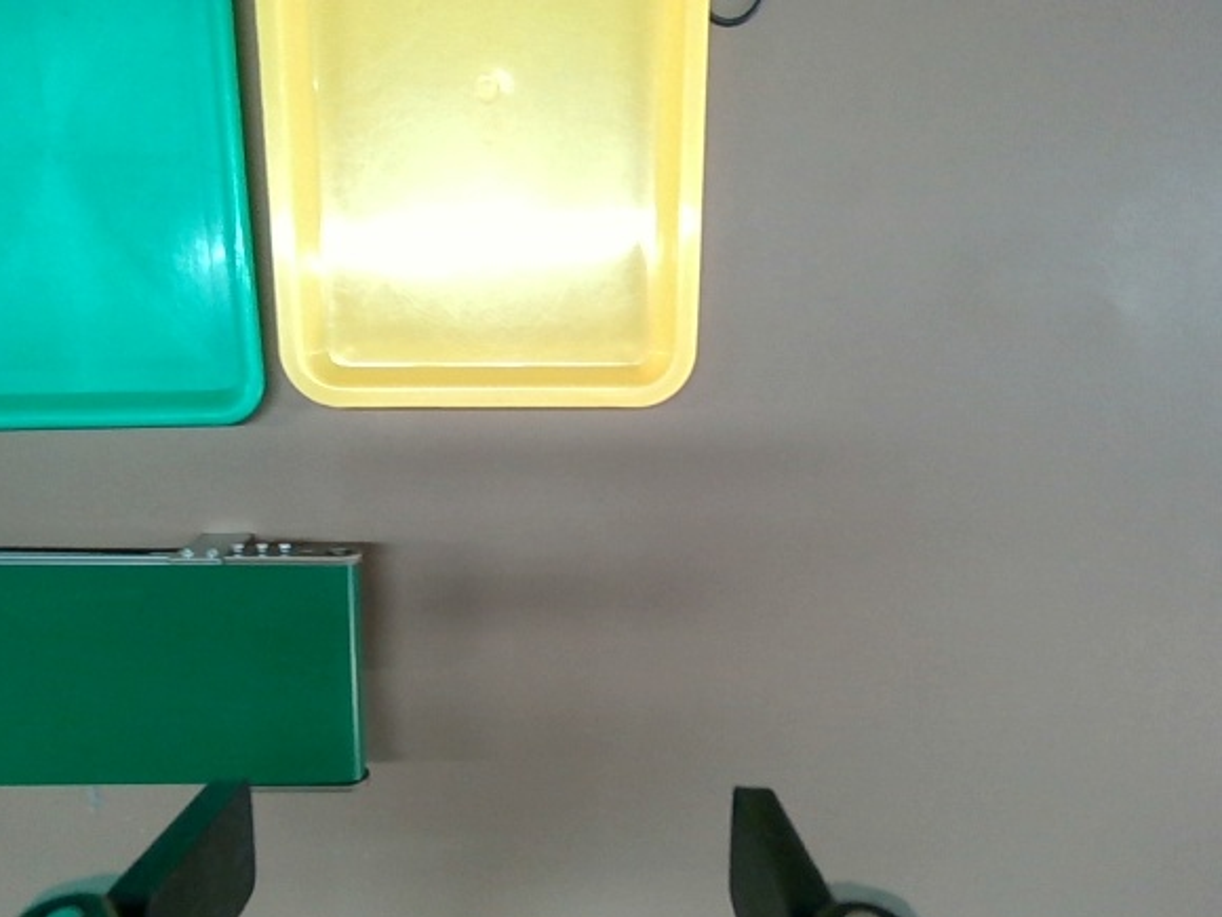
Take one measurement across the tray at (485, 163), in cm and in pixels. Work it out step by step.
Actual size ≈ 26.6 cm
Edges: (270, 203), (700, 203)
Apparent size = 700 - 270 = 430 px
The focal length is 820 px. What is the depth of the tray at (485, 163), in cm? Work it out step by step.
Depth = focal length × actual size / apparent size = 820 × 26.6 / 430 = 50.7 cm
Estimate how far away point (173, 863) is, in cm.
12.0
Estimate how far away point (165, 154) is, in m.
0.508
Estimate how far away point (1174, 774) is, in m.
0.635
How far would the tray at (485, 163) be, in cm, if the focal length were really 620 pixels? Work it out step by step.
Depth = focal length × actual size / apparent size = 620 × 26.6 / 430 = 38.4 cm
